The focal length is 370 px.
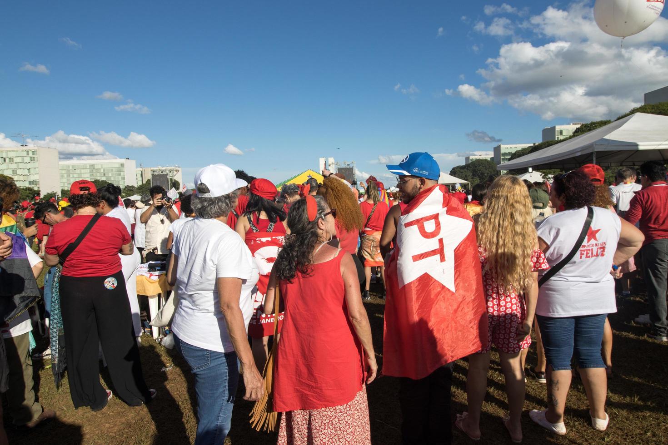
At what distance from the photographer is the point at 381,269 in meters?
7.35

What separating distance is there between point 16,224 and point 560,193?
4337 millimetres

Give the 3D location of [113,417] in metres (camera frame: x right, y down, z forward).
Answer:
(-2.06, 1.82, 3.43)

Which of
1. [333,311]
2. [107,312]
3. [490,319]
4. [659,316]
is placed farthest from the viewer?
[659,316]

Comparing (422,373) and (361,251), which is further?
(361,251)

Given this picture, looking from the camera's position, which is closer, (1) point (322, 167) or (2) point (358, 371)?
(2) point (358, 371)

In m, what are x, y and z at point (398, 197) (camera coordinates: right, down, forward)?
(1.37, -0.53, 7.83)

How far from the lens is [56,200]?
1156cm

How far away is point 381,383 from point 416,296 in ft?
6.26

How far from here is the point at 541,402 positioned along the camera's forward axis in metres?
3.37

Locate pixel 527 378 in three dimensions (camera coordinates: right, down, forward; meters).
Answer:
(1.99, 1.61, 3.78)

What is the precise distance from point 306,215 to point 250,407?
2424mm

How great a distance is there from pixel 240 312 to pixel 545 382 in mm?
3325

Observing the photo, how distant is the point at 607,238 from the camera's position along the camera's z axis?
8.76 feet

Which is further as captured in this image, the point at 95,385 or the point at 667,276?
the point at 667,276

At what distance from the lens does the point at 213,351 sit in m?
2.07

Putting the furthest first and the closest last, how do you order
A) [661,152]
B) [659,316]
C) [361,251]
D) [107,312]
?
[661,152] > [361,251] > [659,316] > [107,312]

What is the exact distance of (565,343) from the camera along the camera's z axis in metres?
2.74

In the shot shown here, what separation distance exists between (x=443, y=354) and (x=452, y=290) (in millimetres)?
421

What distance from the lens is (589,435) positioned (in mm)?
2875

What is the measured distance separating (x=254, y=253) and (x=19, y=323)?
194cm

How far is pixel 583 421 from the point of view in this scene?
9.93 ft

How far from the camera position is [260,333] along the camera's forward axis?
320 centimetres
